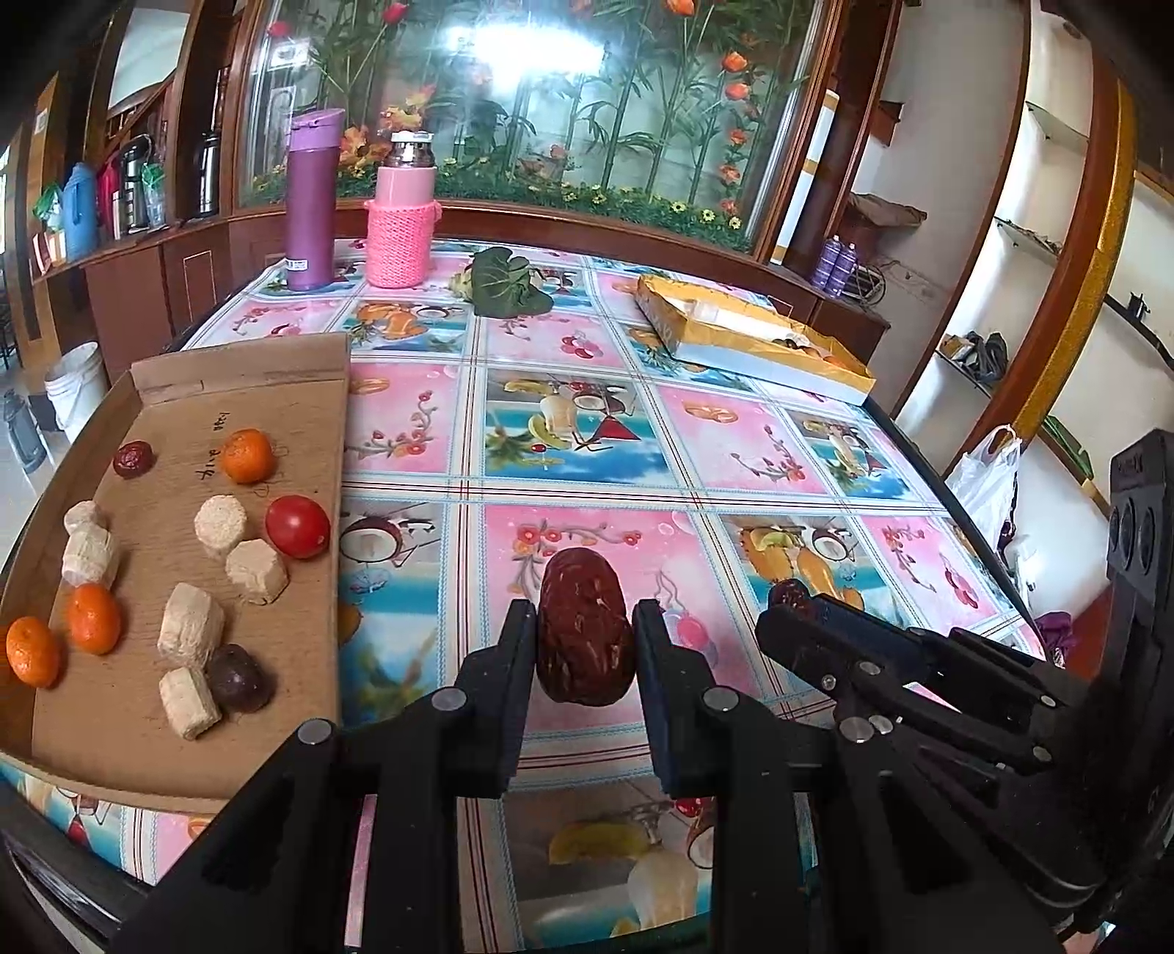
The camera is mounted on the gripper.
### Does the big date fit in 10 millimetres of space side to side?
No

### Find the distance between the cardboard tray and the camera. [millimetres]
260 millimetres

